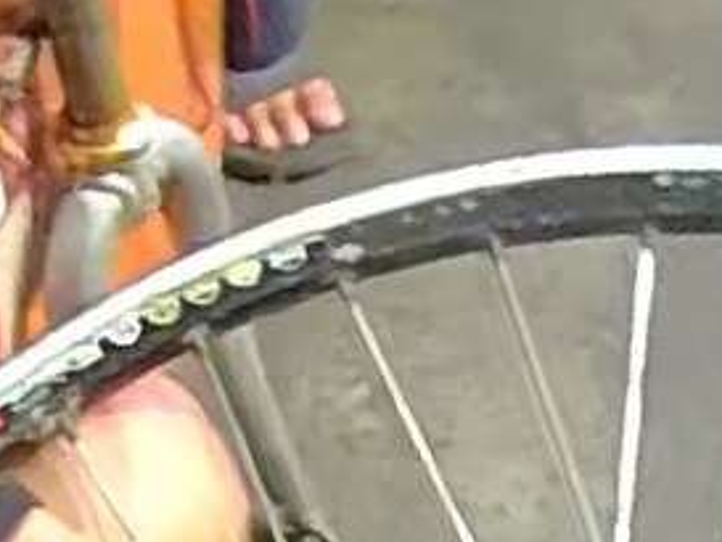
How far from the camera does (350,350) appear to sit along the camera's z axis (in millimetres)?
1184

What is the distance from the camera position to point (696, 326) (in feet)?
3.34

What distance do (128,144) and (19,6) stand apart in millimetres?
84

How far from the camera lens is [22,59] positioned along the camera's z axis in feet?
2.40

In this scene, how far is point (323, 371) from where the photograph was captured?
46.69 inches

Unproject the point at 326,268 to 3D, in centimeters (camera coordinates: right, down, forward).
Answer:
(-1.0, -0.1, 52.6)

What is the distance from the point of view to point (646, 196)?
525mm

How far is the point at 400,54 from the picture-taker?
53.27 inches

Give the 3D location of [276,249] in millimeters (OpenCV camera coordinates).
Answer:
(-25, -6, 521)

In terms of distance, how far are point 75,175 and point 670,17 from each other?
844 millimetres

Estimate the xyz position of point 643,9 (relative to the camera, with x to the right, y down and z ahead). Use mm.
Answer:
(236, -219, 1515)

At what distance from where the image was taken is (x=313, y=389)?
1.19 meters

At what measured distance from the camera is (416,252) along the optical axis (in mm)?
533

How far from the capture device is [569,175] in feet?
1.73
